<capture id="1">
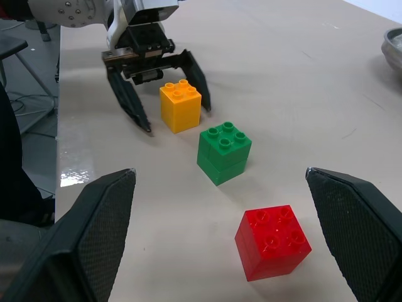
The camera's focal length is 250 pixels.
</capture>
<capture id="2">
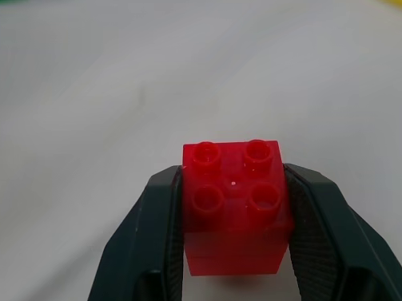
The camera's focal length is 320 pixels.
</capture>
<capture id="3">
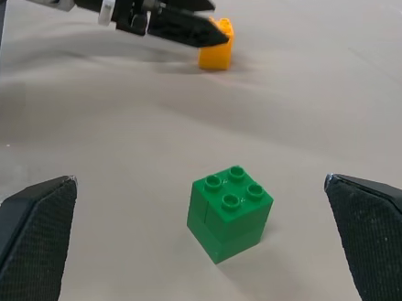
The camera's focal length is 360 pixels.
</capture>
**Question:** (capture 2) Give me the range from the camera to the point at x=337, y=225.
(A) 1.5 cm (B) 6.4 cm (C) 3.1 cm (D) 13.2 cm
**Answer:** (B)

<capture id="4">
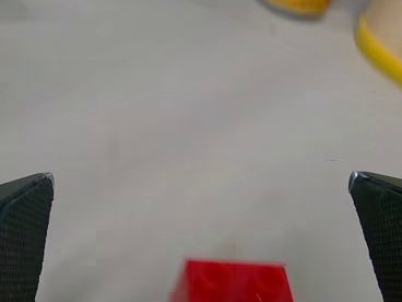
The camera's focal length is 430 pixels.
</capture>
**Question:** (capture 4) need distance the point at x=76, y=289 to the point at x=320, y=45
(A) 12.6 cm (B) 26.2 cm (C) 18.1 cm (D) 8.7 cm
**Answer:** (B)

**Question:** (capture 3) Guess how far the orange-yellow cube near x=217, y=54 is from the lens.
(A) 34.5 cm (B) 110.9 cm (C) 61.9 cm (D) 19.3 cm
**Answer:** (A)

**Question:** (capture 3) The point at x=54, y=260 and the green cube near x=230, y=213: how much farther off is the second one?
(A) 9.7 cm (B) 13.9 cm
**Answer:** (A)

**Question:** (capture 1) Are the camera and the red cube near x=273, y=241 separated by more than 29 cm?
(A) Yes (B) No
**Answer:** (B)

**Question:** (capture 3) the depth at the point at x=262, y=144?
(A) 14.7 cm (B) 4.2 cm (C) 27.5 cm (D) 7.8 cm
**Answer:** (C)

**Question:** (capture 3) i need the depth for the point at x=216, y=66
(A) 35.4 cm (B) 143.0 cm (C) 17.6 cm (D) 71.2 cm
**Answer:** (A)

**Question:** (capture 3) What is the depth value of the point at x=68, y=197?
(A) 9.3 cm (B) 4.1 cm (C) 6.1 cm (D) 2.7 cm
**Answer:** (A)

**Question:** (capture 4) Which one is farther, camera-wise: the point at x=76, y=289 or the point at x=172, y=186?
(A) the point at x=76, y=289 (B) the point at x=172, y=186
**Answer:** (B)

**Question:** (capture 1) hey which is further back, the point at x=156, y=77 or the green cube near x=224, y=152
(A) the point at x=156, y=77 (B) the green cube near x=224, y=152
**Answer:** (A)

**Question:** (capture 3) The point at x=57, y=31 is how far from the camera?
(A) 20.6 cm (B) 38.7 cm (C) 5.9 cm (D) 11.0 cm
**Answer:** (B)

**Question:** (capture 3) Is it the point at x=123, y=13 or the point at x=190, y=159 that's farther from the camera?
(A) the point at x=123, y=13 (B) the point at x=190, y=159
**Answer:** (A)

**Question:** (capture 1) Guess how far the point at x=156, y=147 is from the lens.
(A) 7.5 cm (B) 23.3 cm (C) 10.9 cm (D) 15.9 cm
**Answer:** (B)

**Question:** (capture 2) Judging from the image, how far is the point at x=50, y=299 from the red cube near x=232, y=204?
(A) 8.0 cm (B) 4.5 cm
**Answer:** (A)

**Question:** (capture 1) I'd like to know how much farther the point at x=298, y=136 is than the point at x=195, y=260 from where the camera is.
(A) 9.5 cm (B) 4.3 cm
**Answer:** (A)

